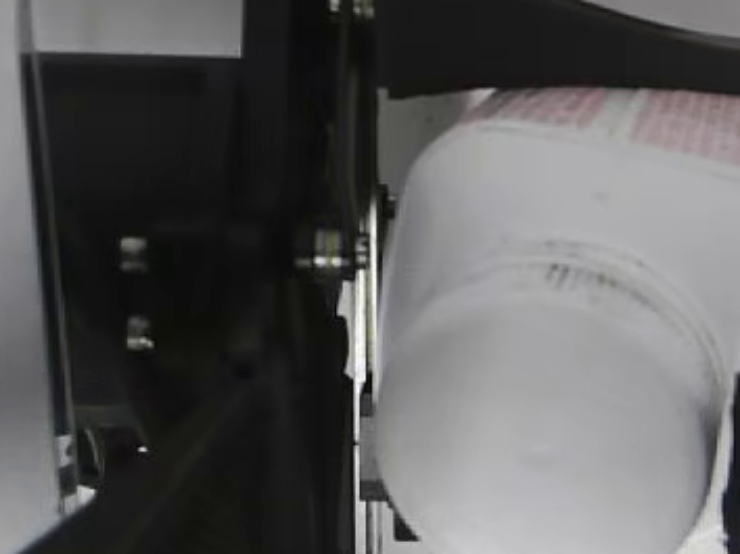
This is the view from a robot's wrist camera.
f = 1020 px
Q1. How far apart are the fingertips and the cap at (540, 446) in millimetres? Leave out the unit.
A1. 11

